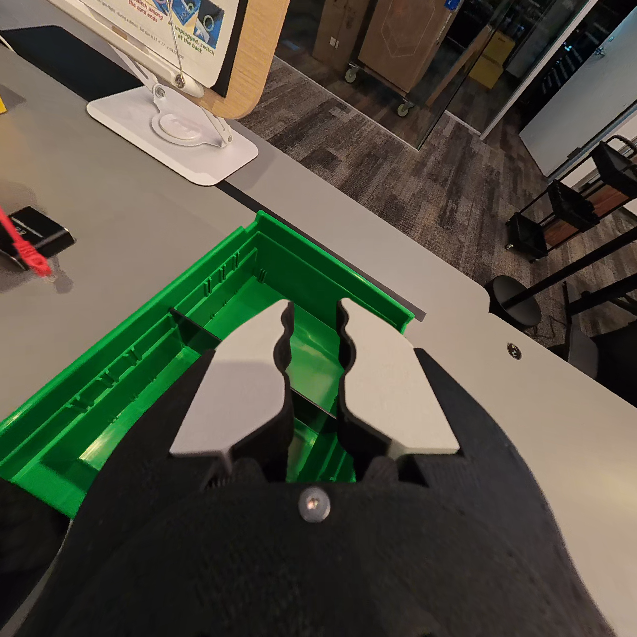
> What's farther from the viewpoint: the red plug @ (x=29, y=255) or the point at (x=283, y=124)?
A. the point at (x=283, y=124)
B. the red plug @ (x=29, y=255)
A
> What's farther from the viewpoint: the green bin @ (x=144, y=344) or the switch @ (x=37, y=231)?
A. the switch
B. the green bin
A
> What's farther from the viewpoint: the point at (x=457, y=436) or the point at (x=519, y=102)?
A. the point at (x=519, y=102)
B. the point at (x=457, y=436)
A
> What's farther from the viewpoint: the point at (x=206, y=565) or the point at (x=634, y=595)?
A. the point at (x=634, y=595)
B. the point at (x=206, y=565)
A
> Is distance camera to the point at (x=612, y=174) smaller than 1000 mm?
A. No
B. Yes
A
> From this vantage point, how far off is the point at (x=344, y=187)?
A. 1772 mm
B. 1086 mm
A
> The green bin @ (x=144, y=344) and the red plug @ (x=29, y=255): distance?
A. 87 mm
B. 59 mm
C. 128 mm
C
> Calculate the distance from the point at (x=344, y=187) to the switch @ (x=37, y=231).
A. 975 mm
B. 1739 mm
B
